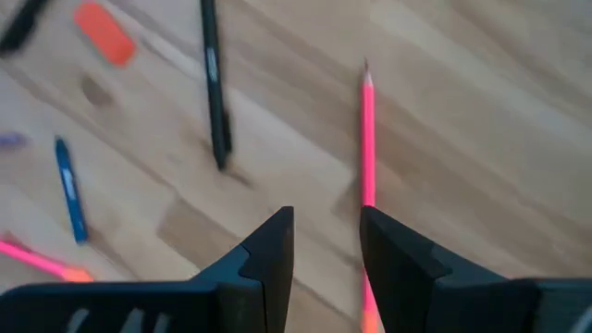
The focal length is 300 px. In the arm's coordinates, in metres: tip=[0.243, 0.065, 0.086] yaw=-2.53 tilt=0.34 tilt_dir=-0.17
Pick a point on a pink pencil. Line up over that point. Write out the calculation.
Pink pencil: at (368, 139)
Going straight down, the gripper lands at: (352, 177)
Gap right in the picture ≈ 0.010 m
Gap up in the picture ≈ 0.026 m
Picture right, in the arm's axes = (cos(yaw), sin(yaw)) = (cos(-2.53), sin(-2.53)) = (-0.819, -0.574)
Picture up, in the arm's axes = (-sin(yaw), cos(yaw)) = (0.574, -0.819)
Move = gap right × picture right + gap up × picture up = 0.010 × (-0.819, -0.574) + 0.026 × (0.574, -0.819) = (0.007, -0.027) m
Target = tip + move = (0.243, 0.065) + (0.007, -0.027) = (0.250, 0.038) m
Length of the move = √(0.007² + (-0.027)²) = 0.028 m
Lined up already (within 0.02 m)? 0.028 ≥ 0.02, so no
